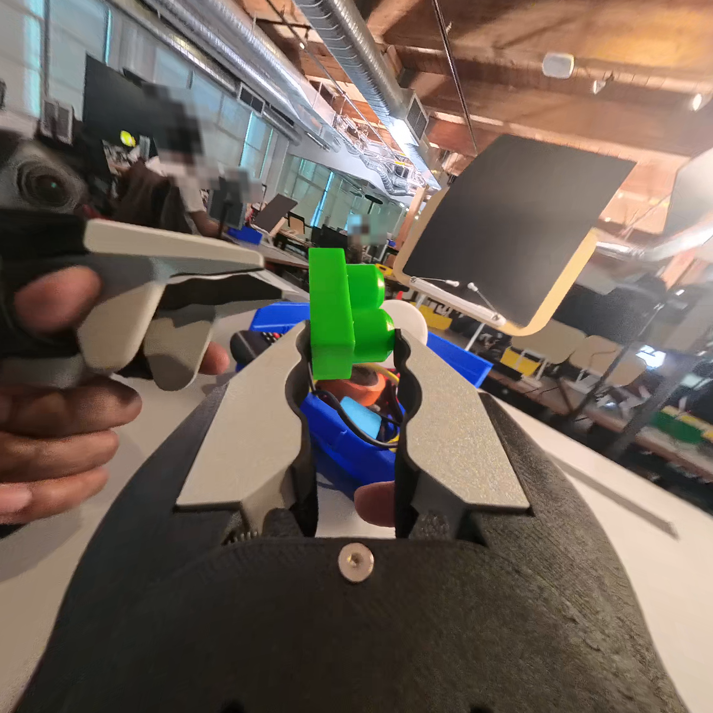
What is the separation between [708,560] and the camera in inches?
15.03

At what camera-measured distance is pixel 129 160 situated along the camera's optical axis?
3.433m

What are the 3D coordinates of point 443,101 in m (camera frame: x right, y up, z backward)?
(1.193, 3.508, -4.117)

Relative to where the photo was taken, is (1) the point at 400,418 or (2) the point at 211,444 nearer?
(2) the point at 211,444

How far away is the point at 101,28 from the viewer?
14.492 ft

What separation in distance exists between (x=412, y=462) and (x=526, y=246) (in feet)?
2.107

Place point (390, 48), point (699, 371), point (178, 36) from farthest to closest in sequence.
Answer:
point (178, 36) > point (390, 48) > point (699, 371)

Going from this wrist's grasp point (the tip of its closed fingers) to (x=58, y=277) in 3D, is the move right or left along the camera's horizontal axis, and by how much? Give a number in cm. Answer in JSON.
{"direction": "left", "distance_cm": 10.8}

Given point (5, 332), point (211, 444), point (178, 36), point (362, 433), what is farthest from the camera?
point (178, 36)

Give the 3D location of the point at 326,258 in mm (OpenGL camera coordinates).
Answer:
(-15, 50, -153)

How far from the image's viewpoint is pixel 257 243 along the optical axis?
2.672m

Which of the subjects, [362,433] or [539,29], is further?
[539,29]

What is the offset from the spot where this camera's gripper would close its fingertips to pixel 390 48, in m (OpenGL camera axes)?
(0.442, 4.026, -3.768)

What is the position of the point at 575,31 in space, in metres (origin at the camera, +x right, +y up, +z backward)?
(1.832, 2.725, -2.507)

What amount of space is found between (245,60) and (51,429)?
6.613m

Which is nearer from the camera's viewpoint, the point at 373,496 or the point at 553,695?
the point at 553,695

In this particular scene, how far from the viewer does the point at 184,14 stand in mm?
3860

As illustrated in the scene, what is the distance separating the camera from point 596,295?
154.5cm

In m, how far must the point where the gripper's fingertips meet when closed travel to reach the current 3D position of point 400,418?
0.226

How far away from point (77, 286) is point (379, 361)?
0.124 metres

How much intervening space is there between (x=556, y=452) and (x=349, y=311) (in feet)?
1.790

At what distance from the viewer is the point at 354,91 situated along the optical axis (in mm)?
4903

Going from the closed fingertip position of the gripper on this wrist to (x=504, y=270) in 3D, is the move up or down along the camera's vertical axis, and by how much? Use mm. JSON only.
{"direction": "up", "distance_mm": 152}

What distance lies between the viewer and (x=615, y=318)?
1.536 meters

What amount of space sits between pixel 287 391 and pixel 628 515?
0.544 metres

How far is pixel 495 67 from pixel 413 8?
1.191 m

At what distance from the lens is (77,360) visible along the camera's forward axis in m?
0.138
